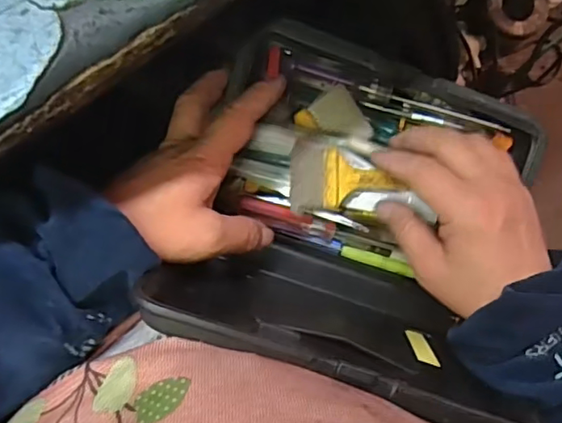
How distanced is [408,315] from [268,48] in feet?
0.747

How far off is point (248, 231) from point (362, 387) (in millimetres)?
133

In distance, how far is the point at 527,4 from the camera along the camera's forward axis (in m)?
0.997

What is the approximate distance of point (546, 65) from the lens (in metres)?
1.093

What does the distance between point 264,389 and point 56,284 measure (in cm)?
12.0

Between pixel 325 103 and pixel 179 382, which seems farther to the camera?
pixel 325 103

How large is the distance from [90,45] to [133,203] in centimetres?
11.0

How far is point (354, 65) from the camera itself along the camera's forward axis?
1.446ft

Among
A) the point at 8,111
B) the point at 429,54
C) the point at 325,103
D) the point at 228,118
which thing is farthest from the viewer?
the point at 429,54

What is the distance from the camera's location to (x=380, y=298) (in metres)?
0.444

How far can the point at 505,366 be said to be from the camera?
343mm

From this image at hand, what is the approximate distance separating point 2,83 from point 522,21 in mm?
983

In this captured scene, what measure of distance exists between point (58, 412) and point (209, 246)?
11.8cm

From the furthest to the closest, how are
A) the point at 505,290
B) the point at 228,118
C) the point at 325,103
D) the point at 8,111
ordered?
the point at 325,103
the point at 228,118
the point at 505,290
the point at 8,111

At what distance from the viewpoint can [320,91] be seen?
0.442m

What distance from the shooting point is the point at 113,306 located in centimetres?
33.0

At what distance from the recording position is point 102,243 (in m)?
0.312

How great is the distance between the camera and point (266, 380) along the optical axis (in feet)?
0.878

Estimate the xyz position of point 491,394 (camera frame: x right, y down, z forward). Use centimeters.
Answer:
(13.4, 11.6, 34.7)

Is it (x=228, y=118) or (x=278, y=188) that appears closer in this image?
(x=228, y=118)

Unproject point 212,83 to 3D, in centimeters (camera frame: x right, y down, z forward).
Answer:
(-4.6, -8.9, 42.5)

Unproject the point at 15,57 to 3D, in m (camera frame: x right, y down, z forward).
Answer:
(-0.101, -0.058, 0.241)
